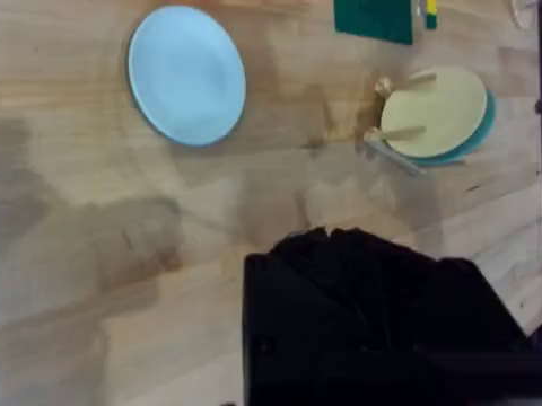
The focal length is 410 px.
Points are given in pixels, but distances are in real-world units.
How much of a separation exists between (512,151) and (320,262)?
0.81m

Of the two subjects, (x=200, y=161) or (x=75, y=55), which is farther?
(x=200, y=161)

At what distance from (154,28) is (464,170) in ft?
1.85

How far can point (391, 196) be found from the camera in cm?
56.6

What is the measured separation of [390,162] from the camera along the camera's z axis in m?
0.56

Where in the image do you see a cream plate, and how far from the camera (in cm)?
[433, 111], 50.0 cm

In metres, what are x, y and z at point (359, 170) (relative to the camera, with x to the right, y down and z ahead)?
(0.108, -0.040, 0.520)

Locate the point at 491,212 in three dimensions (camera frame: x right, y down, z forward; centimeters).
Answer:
(39.5, 1.8, 78.0)

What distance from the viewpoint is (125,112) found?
0.32 metres

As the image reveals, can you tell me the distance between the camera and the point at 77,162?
0.29 metres

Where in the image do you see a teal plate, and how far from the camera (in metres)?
(480, 131), 0.471 metres

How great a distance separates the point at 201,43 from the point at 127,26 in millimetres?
66

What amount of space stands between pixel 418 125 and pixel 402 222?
144 millimetres

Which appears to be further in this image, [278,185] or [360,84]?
[360,84]

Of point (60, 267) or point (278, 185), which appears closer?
point (60, 267)

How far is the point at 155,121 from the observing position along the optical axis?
32.6 centimetres

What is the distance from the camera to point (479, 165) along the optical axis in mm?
741

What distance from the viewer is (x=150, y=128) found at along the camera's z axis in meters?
0.33

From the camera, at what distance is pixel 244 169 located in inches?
15.70
